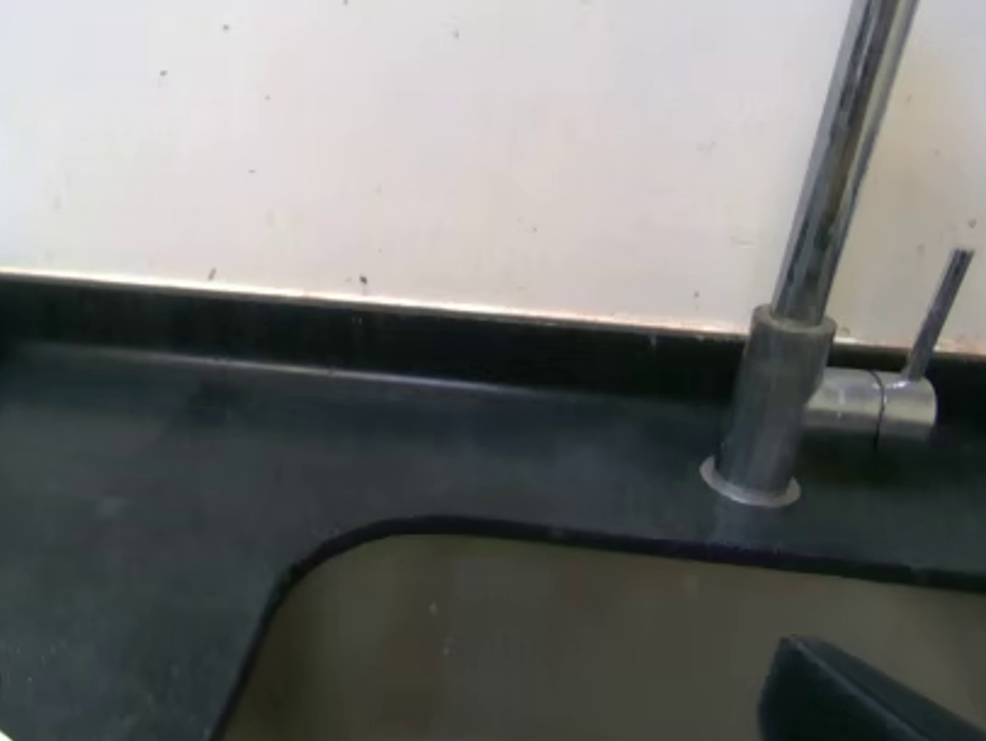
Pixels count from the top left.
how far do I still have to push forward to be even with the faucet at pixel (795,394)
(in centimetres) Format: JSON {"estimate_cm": 25.6}
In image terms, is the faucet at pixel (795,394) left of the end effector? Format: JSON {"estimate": false}
